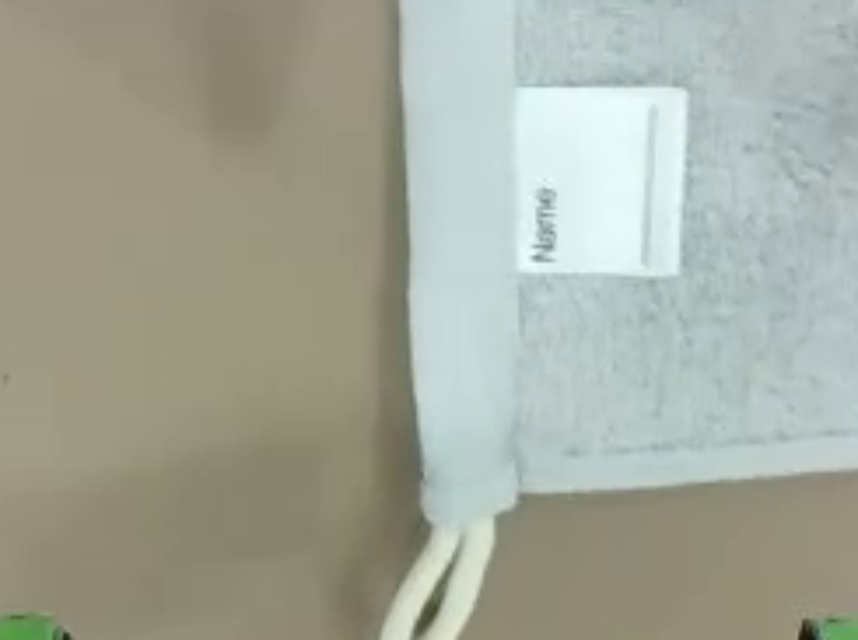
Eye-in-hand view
the white tag width = 2.7cm.
the white tag distance to camera = 19.5cm.
